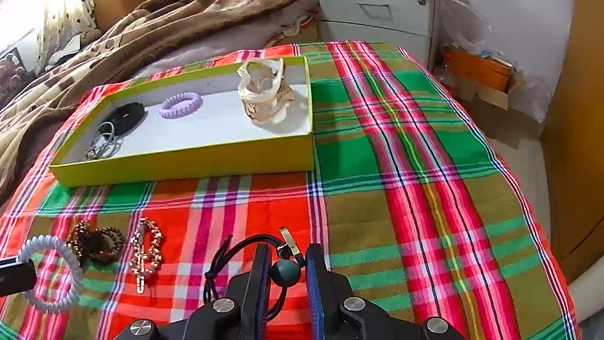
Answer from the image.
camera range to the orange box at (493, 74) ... 74.9cm.
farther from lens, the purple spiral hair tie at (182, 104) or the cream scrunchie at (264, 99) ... The purple spiral hair tie.
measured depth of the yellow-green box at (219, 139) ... 23.9cm.
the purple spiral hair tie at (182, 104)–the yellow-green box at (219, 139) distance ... 10.4cm.
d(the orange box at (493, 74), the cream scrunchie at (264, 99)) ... 103.4cm.
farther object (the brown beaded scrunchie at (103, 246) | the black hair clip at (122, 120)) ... The black hair clip.
